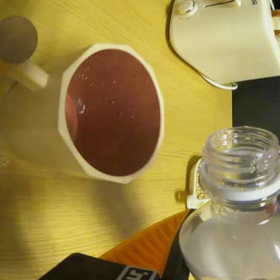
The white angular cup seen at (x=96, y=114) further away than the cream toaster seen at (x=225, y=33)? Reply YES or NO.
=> NO
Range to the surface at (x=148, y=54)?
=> That's 33 cm.
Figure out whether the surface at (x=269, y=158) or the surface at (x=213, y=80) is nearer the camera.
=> Closer: the surface at (x=269, y=158)
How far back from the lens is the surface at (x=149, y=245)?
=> Approximately 11 cm.
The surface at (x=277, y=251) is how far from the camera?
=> It's 8 cm away.
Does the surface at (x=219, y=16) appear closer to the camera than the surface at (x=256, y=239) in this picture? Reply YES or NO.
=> NO
